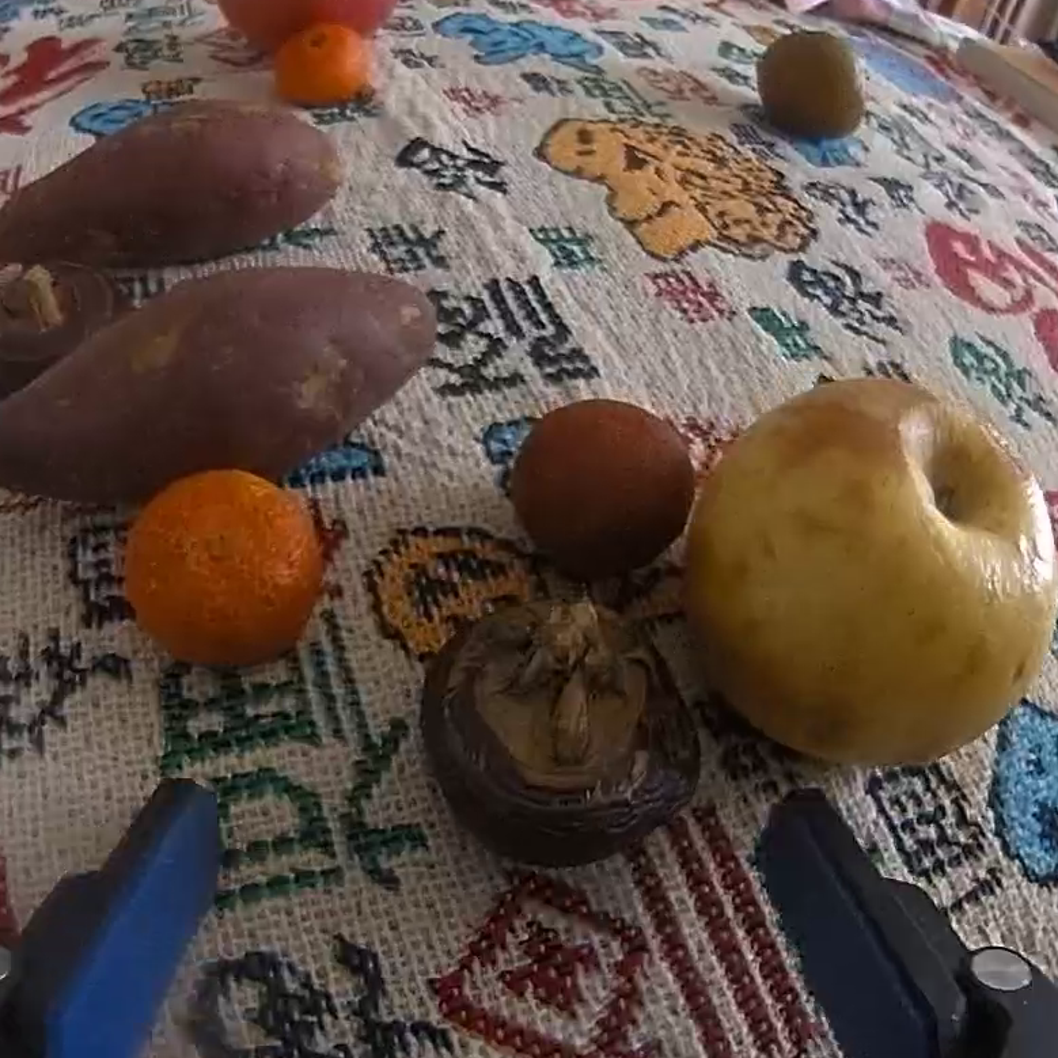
(1) Between the dark brown dried-calyx mangosteen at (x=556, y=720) and the yellow apple, which is tinier in actual size?
(A) the yellow apple
(B) the dark brown dried-calyx mangosteen
Solution: B
(2) I need the dark brown dried-calyx mangosteen at the yellow apple. Do I move it left or right in the picture?
(A) right
(B) left
Solution: A
